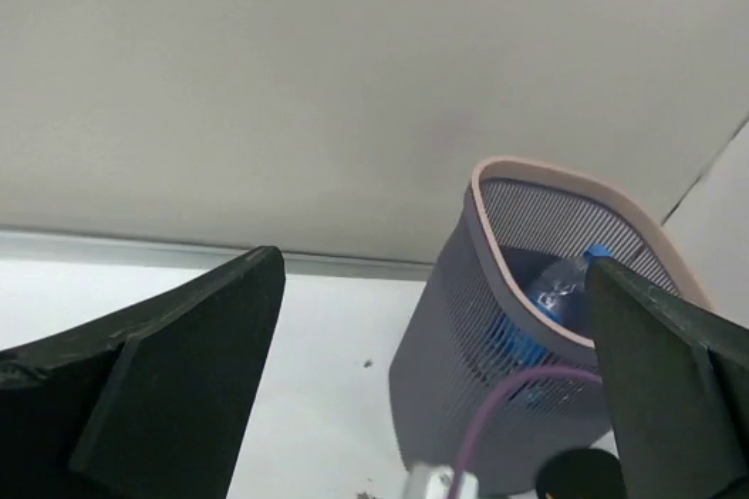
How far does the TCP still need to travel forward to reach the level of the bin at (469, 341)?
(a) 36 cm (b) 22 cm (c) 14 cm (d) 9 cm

(c)

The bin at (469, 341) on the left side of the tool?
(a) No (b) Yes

(a)

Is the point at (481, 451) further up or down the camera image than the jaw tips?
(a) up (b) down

(b)

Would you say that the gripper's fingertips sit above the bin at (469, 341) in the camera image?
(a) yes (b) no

(a)

